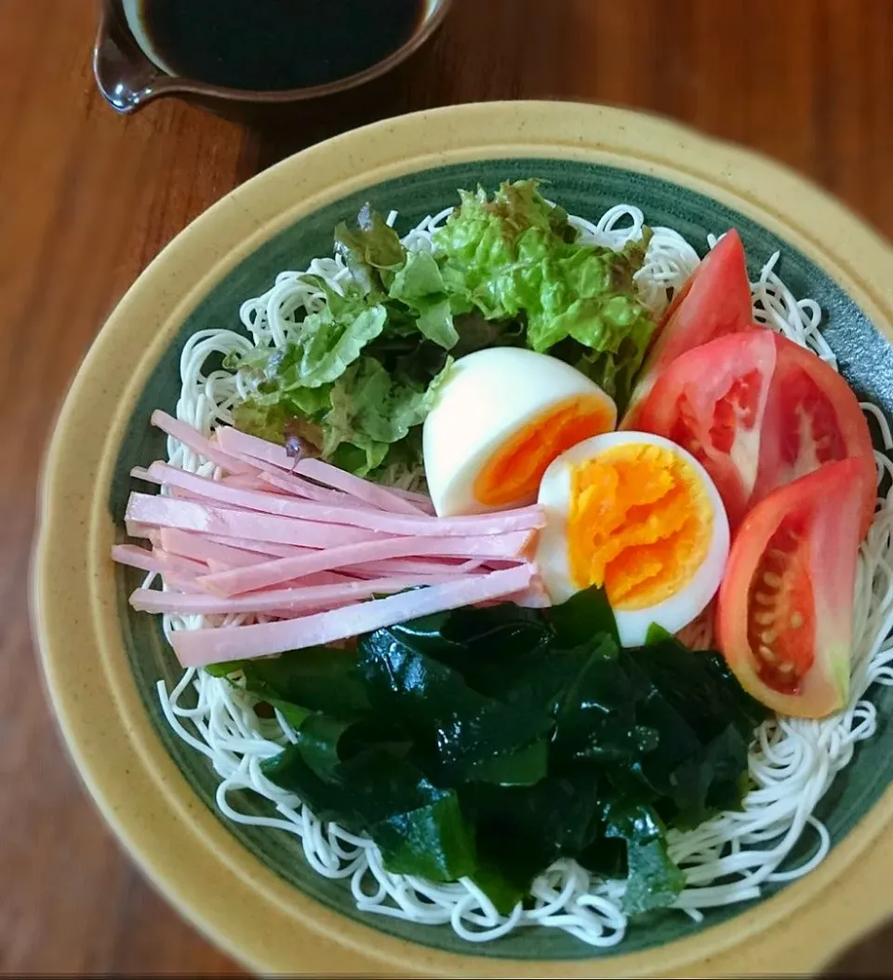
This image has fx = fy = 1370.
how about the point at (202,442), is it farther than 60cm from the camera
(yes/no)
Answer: No
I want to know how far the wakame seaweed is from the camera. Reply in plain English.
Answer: Along the camera's viewing axis, the wakame seaweed is 30cm out.
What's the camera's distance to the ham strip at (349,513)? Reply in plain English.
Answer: The ham strip at (349,513) has a depth from the camera of 33cm.
